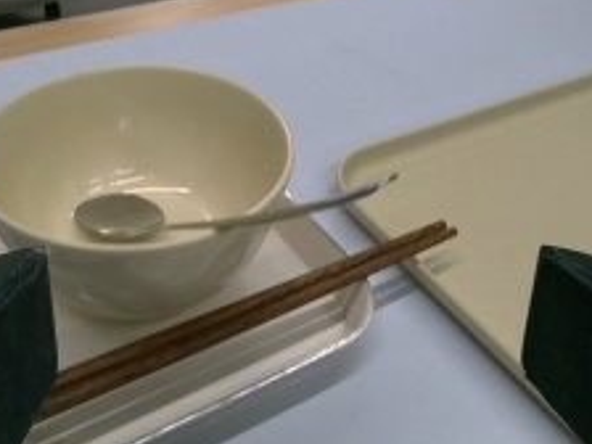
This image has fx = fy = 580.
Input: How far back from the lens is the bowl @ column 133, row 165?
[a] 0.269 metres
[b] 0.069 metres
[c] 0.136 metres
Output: a
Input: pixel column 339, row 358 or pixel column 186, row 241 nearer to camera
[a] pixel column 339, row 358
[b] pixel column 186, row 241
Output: b
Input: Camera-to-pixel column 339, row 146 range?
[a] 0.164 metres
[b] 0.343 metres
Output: b
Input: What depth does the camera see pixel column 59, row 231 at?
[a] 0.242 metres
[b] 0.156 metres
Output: a
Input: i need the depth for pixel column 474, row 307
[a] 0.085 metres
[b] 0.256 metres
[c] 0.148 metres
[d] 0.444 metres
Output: b
